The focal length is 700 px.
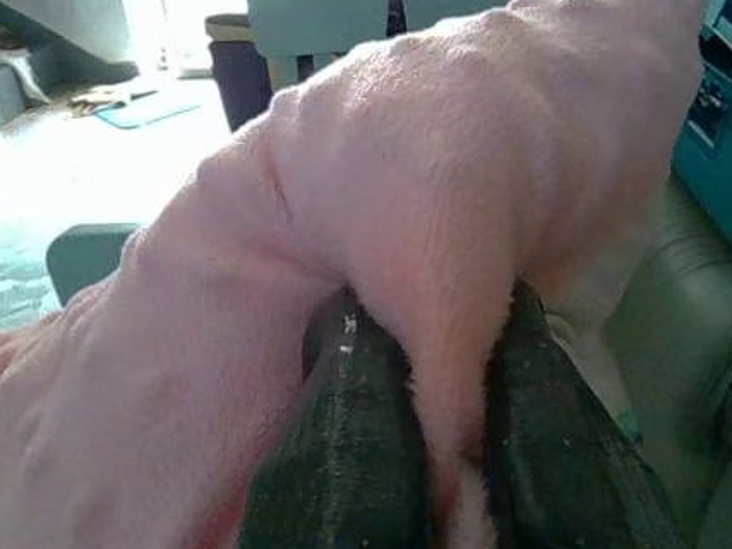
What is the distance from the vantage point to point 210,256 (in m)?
0.11

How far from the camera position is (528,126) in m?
0.09

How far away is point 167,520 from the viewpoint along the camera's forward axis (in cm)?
9.0

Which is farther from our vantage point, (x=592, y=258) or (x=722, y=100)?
(x=722, y=100)

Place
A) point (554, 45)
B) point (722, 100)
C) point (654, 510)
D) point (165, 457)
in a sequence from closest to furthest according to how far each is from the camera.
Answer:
1. point (654, 510)
2. point (165, 457)
3. point (554, 45)
4. point (722, 100)

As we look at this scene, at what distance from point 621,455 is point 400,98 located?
5.4cm

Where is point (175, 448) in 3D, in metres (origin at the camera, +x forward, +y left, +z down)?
(0.095, 0.026, 0.023)

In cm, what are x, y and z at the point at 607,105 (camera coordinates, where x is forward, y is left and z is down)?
(11.5, -4.0, -2.8)

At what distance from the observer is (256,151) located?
112 millimetres

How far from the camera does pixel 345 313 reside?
0.09 m

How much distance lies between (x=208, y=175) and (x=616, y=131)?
0.223 feet

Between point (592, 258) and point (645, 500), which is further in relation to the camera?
point (592, 258)

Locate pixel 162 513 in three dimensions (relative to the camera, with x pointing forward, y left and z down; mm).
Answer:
(90, 26, 31)

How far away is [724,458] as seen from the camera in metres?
0.81

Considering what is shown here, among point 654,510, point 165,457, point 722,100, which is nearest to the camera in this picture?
point 654,510

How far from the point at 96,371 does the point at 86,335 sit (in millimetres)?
12

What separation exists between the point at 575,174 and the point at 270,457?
6.5cm

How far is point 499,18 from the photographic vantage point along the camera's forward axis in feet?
0.42

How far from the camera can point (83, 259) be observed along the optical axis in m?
0.66

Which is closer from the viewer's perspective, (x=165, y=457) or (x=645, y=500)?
(x=645, y=500)

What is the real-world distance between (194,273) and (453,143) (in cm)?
4.7

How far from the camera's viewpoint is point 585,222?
0.11 meters
